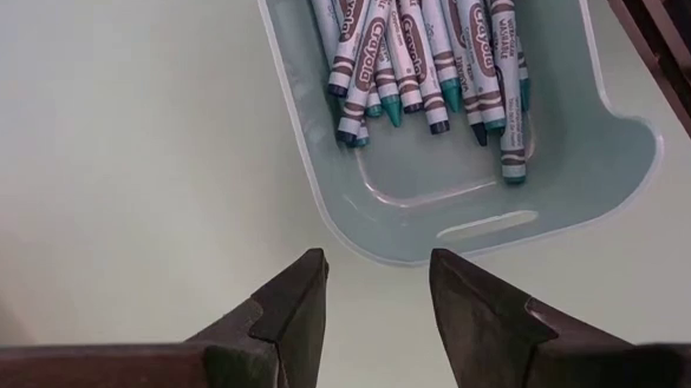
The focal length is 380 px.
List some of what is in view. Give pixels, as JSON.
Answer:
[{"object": "clear plastic rectangular tray", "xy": [575, 151]}]

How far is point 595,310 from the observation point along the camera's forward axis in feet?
0.560

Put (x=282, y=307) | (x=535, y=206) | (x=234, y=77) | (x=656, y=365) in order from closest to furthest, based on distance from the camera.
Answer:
(x=656, y=365), (x=282, y=307), (x=535, y=206), (x=234, y=77)

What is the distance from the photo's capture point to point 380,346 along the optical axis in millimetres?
178

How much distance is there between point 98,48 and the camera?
0.180 m

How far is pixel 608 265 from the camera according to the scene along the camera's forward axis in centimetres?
16.9

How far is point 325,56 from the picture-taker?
0.165 m

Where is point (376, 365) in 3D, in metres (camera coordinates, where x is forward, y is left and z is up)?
(0.179, -0.014, -0.081)

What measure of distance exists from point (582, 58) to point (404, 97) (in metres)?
0.064

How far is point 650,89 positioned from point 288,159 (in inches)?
6.15

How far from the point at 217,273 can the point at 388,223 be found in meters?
0.086

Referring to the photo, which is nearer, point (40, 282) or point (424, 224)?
point (424, 224)

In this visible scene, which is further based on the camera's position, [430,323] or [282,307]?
[430,323]

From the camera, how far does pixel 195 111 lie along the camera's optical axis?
0.178 metres

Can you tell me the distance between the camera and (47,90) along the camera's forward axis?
0.183 metres

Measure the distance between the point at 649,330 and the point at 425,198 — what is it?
11.7 centimetres

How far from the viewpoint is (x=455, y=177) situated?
16.8cm

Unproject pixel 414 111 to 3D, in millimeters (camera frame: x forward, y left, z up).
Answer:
(164, -29, 35)
